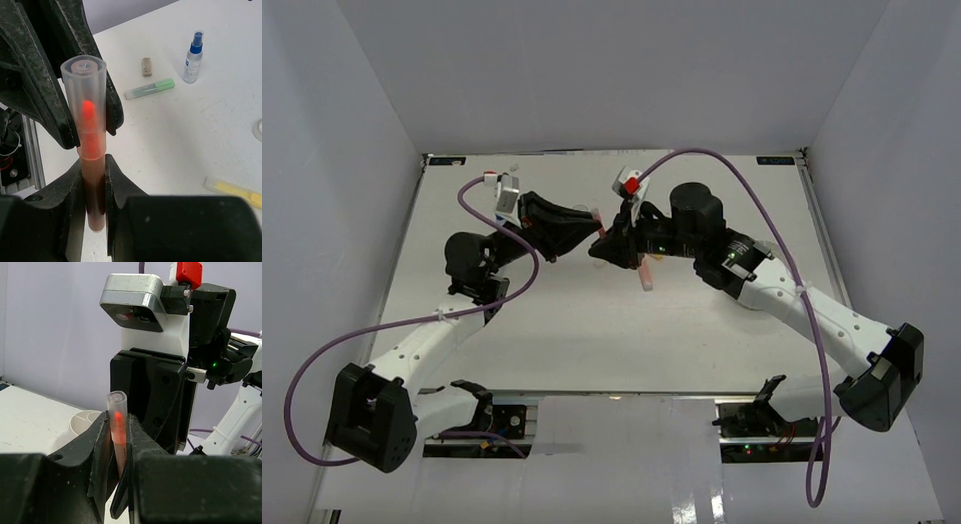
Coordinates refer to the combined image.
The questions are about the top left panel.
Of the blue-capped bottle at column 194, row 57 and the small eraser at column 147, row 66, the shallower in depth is the blue-capped bottle.
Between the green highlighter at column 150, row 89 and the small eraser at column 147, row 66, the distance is 7 cm.
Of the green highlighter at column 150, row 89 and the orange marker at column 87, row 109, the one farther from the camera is the green highlighter.
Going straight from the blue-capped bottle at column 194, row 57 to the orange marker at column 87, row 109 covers 44 cm.
